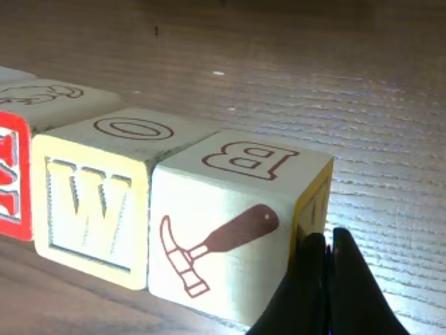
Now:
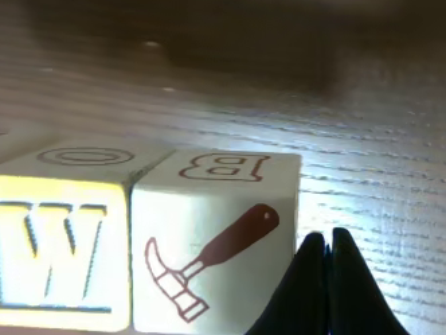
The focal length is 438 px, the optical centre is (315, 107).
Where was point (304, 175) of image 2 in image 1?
[334, 179]
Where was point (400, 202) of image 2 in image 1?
[412, 203]
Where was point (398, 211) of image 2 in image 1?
[409, 211]
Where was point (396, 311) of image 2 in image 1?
[406, 298]
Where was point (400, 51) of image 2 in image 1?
[412, 82]
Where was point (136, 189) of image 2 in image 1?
moved
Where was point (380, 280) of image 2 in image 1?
[393, 269]
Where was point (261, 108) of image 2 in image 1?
[302, 125]
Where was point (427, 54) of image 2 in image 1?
[433, 85]
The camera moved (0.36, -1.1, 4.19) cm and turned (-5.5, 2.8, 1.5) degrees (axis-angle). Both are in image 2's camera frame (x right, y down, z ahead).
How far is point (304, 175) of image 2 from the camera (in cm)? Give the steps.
Match in image 1: (334, 179)
Lens distortion: small
With the camera's turn undone = (334, 179) rotated by (5.5, -2.8, -1.5) degrees = (314, 136)
Disparity in y = 136 − 175 = -39 px
Pixels from centre = 136 − 107 = 29 px
Depth = (focal length × move down − pixels from centre × move ahead) ÷ disparity = (438 × (-1.1) − 29 × 4.19) ÷ (-39) = (-481.8 − 121.51) ÷ (-39) = -603.31 ÷ (-39) = 15.5 cm
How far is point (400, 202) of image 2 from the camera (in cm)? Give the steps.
Match in image 1: (412, 203)
Lens distortion: small
With the camera's turn undone = (412, 203) rotated by (5.5, -2.8, -1.5) degrees = (390, 157)
Disparity in y = 157 − 202 = -45 px
Pixels from centre = 157 − 107 = 50 px
Depth = (focal length × move down − pixels from centre × move ahead) ÷ disparity = (438 × (-1.1) − 50 × 4.19) ÷ (-45) = (-481.8 − 209.5) ÷ (-45) = -691.3 ÷ (-45) = 15.4 cm
